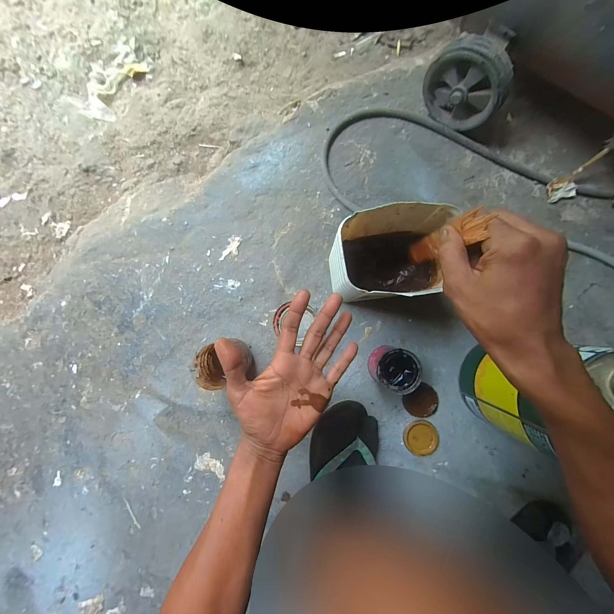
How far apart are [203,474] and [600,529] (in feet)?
1.743

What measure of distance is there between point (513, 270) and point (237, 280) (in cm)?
43.5

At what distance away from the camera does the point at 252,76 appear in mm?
655

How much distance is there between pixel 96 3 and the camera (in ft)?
2.504

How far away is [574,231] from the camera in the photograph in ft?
1.675

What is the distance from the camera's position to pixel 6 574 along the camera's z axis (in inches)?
19.30

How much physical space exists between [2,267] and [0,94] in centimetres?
55.8

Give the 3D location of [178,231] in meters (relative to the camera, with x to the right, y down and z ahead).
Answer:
(-0.264, -0.156, 0.532)

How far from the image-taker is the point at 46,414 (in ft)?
1.670

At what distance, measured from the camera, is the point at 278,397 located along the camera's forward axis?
294 mm

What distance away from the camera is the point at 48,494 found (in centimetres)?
49.6

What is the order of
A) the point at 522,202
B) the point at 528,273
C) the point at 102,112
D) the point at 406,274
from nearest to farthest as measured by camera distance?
the point at 528,273
the point at 406,274
the point at 522,202
the point at 102,112

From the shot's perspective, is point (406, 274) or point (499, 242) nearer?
point (499, 242)

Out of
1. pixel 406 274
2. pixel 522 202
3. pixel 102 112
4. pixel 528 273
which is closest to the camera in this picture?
pixel 528 273

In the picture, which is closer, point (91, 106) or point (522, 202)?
point (522, 202)

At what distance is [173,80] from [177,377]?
0.765m

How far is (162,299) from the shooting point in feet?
1.705

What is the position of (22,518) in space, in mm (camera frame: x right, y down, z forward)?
(-545, 404, 495)

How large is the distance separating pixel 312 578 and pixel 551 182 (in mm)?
842

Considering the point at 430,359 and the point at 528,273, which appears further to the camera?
the point at 430,359

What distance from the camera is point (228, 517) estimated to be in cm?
28.2

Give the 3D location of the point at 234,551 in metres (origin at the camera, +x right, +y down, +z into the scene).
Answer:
(-0.077, 0.258, 0.273)

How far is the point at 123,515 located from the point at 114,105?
96.4cm
